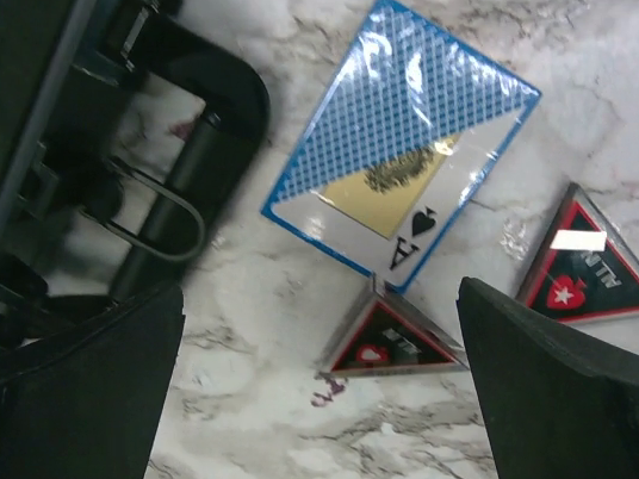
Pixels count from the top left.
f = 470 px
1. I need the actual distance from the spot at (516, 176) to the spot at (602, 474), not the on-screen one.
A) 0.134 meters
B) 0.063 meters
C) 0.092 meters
A)
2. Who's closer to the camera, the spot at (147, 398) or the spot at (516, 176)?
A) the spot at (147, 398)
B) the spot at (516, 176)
A)
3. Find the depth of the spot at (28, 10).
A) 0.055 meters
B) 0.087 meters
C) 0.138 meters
C)
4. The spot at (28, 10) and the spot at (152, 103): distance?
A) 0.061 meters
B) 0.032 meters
A)
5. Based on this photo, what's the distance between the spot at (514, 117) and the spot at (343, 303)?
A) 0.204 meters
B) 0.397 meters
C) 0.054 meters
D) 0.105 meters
D)
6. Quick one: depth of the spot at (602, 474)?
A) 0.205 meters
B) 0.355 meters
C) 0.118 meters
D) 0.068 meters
D)
